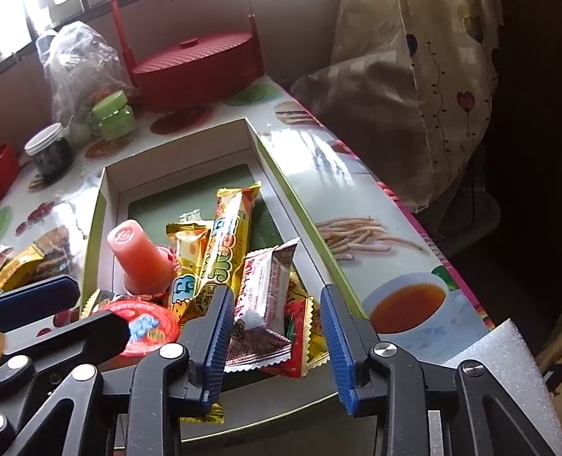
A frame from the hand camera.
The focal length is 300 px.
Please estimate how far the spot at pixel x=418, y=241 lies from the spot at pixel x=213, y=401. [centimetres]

roughly 16.7 centimetres

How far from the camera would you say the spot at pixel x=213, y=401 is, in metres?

About 0.070 metres from the camera.

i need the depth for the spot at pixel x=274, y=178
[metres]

That's 0.228 metres.

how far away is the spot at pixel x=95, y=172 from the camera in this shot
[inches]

12.7 inches from the camera.

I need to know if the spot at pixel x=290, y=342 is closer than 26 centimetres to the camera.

yes

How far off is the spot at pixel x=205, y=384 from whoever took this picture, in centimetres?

Roughly 7.1 centimetres from the viewpoint.

